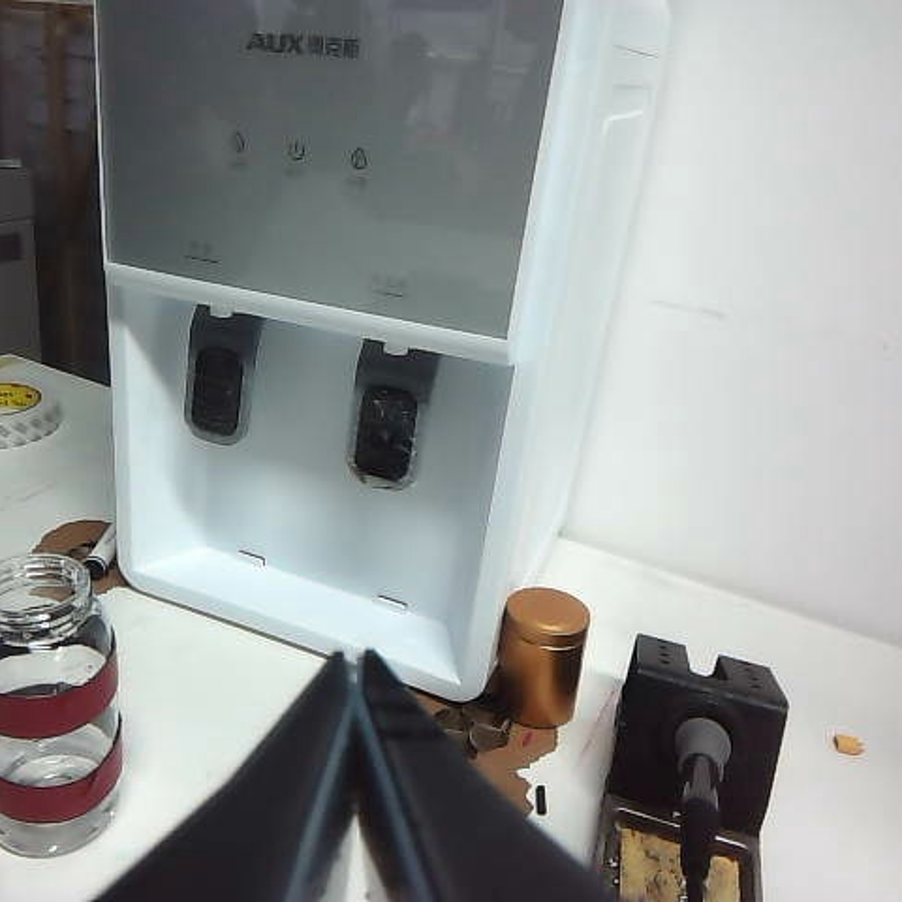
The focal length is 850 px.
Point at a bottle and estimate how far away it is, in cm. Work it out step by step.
Location: (40, 656)
Endpoints: (33, 554), (48, 855)
Apparent size = √((48 - 33)² + (855 - 554)²) = 301 px
True size ≈ 13.3 cm
Distance from the camera = focal length · true size / apparent size = 850 · 13.3 / 301 = 37.6 cm
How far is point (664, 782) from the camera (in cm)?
40.4
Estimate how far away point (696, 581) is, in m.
0.63
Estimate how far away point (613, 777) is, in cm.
41.9
